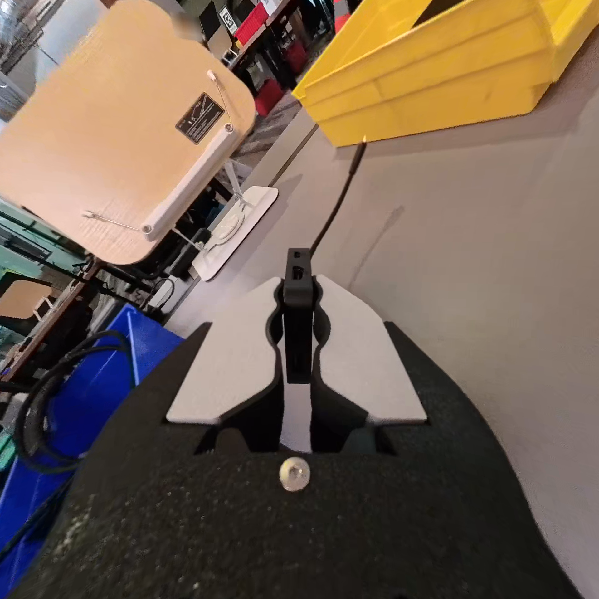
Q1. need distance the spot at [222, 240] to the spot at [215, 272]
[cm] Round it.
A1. About 8 cm apart.

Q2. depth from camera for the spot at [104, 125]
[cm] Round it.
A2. Its depth is about 36 cm.

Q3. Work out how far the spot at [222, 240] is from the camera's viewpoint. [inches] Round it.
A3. 20 in, roughly.

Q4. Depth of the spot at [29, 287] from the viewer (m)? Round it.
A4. Close to 2.01 m.

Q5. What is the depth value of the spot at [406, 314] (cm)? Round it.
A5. The spot at [406, 314] sits about 20 cm away.

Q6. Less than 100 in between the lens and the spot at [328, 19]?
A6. no

